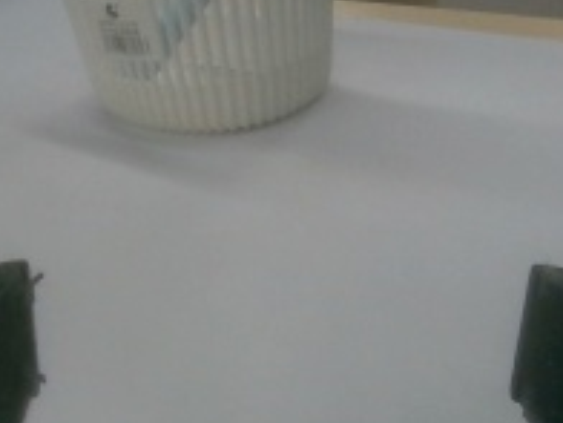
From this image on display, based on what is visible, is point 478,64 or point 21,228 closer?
point 21,228

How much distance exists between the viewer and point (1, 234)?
277mm

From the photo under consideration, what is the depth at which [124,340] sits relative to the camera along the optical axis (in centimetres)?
21.8

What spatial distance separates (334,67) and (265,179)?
0.127 meters

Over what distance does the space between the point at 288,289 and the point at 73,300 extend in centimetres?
8.5

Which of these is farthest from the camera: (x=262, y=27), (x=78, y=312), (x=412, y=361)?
(x=262, y=27)

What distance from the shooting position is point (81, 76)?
1.384 feet

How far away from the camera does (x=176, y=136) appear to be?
0.339m

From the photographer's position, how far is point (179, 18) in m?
0.301

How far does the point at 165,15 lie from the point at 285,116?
0.083 metres

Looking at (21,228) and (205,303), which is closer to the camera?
(205,303)

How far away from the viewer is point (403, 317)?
0.724 feet

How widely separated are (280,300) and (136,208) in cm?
9.4

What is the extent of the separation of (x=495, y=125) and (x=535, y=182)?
0.053 metres

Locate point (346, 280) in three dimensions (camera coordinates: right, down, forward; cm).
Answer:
(2.4, 2.6, 23.8)

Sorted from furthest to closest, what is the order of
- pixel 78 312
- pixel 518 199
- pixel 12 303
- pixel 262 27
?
pixel 262 27 → pixel 518 199 → pixel 78 312 → pixel 12 303

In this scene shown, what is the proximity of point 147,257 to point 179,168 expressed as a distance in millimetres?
71

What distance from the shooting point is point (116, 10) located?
305 millimetres

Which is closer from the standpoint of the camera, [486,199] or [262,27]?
[486,199]

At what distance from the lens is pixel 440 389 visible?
0.195 m

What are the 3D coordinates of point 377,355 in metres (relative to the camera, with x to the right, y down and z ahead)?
(0.031, 0.048, 0.207)

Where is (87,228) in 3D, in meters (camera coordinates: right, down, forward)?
(-0.088, 0.008, 0.276)

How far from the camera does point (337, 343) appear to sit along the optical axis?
212 mm
